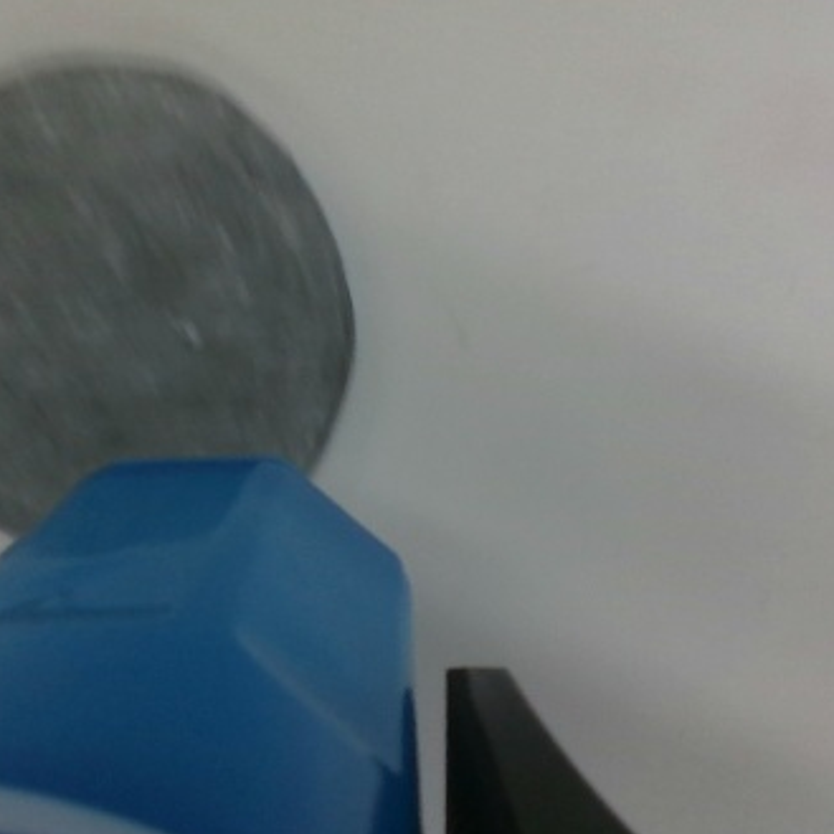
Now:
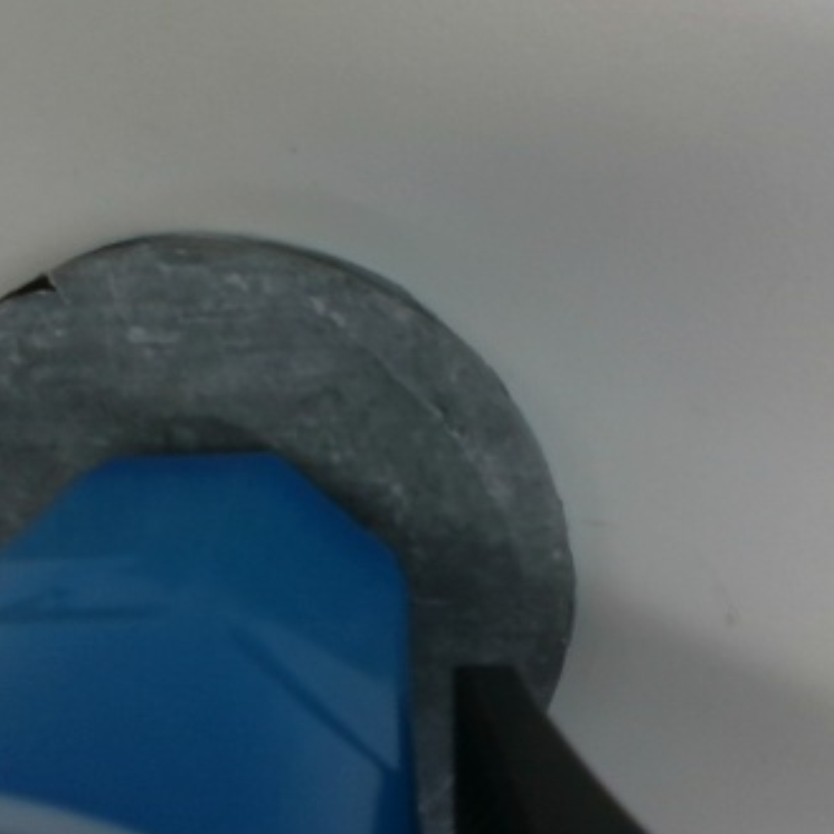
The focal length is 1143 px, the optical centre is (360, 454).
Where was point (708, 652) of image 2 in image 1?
[462, 368]
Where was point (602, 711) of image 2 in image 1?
[394, 416]
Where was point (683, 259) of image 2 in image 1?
[424, 90]
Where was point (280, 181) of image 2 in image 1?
[170, 46]
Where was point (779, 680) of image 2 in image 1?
[512, 388]
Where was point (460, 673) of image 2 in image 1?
on the gripper
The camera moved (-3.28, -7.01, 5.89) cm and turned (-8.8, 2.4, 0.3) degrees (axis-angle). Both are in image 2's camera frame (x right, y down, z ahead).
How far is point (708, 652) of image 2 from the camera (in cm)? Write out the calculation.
Match in image 1: (462, 368)
Lens distortion: small
With the camera's turn undone = (462, 368) rotated by (8.8, -2.4, -0.3) degrees = (415, 188)
Parallax in y = 188 - 652 = -464 px
Pixels from centre = 188 - 454 = -266 px
Depth = (focal length · move down - pixels from centre · move ahead) / parallax = (1143 · (-7.01) - (-266) · 5.89) / (-464) = (-8012.43 - (-1566.74)) / (-464) = -6445.69 / (-464) = 13.9 cm
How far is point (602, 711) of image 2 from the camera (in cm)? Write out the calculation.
Match in image 1: (394, 416)
Lens distortion: small
With the camera's turn undone = (394, 416) rotated by (8.8, -2.4, -0.3) degrees = (346, 238)
Parallax in y = 238 - 711 = -473 px
Pixels from centre = 238 - 454 = -216 px
Depth = (focal length · move down - pixels from centre · move ahead) / parallax = (1143 · (-7.01) - (-216) · 5.89) / (-473) = (-8012.43 - (-1272.24)) / (-473) = -6740.19 / (-473) = 14.2 cm
